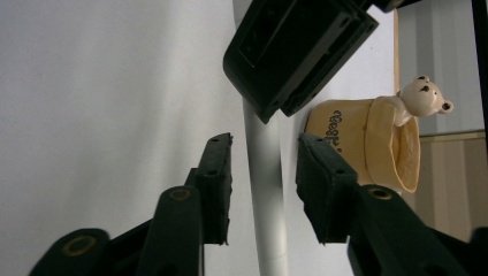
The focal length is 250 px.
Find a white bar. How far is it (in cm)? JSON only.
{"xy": [261, 133], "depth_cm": 9.3}
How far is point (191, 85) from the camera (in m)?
0.160
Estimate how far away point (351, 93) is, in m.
0.316
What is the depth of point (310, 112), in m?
0.248
